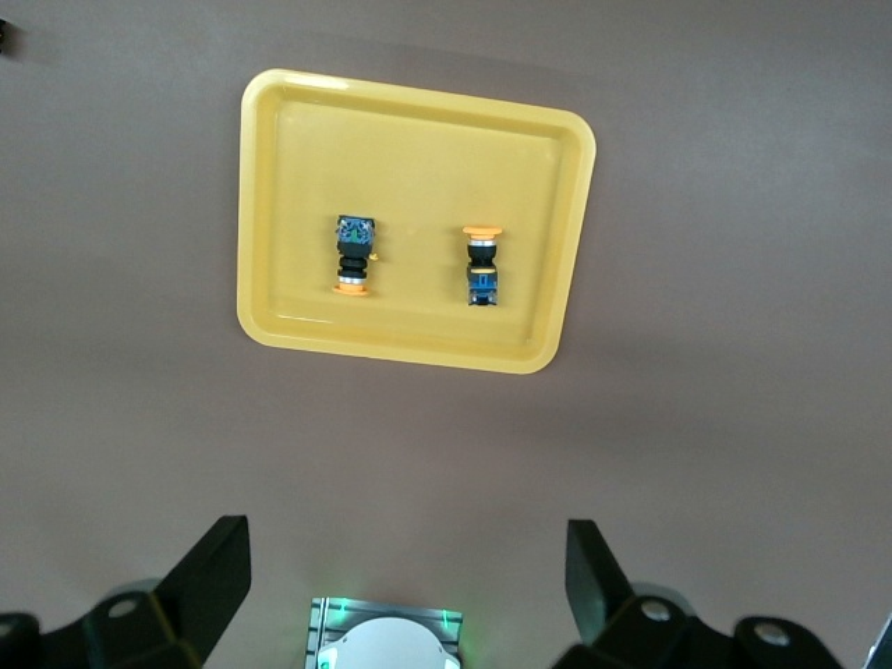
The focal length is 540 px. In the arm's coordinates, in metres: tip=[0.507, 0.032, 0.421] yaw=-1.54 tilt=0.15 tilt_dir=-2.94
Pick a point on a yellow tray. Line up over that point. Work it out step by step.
Yellow tray: pixel (428, 163)
Going straight down, the gripper lands at: (424, 288)
Gap right in the image ≈ 0.007 m
Gap up in the image ≈ 0.127 m
Image right, in the arm's axes = (cos(yaw), sin(yaw)) = (cos(-1.54), sin(-1.54)) = (0.031, -1.000)
Image up, in the arm's axes = (-sin(yaw), cos(yaw)) = (1.000, 0.031)
Move = gap right × image right + gap up × image up = 0.007 × (0.031, -1.000) + 0.127 × (1.000, 0.031) = (0.127, -0.003) m
Target = tip + move = (0.507, 0.032) + (0.127, -0.003) = (0.634, 0.029) m
Length of the move = √(0.127² + (-0.003)²) = 0.127 m
Already lined up (within 0.02 m)? 0.127 ≥ 0.02, so no
